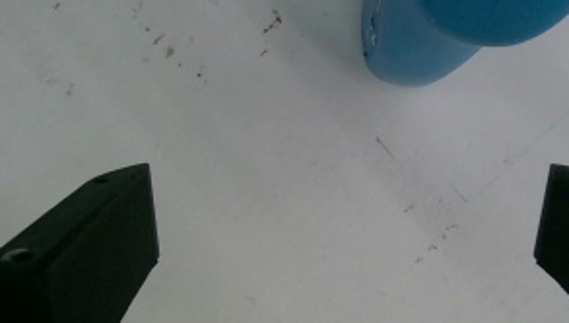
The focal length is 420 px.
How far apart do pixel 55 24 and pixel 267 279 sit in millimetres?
203

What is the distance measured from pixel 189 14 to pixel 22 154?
0.14 m

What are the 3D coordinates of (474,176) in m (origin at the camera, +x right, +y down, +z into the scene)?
(0.112, 0.008, 0.242)

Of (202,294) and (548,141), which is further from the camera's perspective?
(202,294)

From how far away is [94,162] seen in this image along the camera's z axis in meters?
0.27

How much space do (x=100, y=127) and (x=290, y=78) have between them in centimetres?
12.2

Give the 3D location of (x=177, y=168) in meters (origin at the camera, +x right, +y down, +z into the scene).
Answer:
(-0.065, 0.004, 0.263)

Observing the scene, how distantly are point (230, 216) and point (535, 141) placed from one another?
0.609ft

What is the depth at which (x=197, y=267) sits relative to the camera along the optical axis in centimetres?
26.8

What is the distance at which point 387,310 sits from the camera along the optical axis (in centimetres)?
25.6

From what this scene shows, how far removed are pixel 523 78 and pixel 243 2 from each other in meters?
0.17

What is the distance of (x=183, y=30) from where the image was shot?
0.25m

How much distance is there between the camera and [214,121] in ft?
0.84

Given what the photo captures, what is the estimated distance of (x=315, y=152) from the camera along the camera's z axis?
25.2 centimetres

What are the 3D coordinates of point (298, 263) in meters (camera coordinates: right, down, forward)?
(0.009, 0.062, 0.260)

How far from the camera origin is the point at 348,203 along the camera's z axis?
25.3cm

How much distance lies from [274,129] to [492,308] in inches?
6.67

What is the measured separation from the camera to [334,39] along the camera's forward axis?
244 millimetres

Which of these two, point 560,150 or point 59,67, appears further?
point 59,67

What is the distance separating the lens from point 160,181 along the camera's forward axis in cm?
26.5

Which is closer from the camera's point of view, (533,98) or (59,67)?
(533,98)
